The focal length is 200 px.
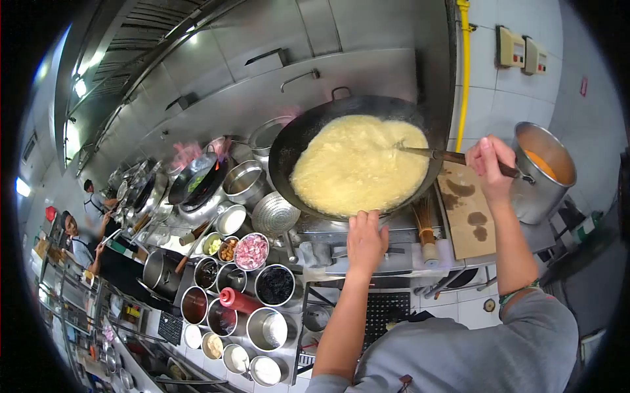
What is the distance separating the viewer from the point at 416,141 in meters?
0.73

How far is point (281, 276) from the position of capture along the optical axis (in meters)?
0.69

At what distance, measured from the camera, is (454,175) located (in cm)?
82.4

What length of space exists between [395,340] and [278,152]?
2.547 feet

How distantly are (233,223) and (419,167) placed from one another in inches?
32.57

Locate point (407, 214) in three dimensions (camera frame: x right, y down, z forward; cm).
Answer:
(31.9, 6.4, 77.0)

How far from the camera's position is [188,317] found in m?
0.61

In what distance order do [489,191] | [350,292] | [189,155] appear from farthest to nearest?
1. [189,155]
2. [350,292]
3. [489,191]

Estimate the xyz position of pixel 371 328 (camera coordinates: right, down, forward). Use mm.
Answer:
(321, 945, 1227)

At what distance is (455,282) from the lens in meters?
1.18

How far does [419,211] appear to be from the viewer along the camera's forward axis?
750mm

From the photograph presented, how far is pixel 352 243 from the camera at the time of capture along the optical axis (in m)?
0.44

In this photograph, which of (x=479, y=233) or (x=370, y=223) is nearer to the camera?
(x=370, y=223)

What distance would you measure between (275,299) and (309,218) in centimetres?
40.4

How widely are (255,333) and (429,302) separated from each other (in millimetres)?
1269

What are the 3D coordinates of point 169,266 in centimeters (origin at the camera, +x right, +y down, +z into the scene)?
(-130.7, 55.8, 121.3)

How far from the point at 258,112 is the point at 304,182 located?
0.80 meters

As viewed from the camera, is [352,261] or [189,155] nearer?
[352,261]

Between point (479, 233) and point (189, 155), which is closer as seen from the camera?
point (479, 233)

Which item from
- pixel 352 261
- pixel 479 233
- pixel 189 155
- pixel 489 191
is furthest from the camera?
pixel 189 155

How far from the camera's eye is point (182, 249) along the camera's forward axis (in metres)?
0.96

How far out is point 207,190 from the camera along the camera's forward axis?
110.4 cm

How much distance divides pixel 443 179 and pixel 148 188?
8.105ft
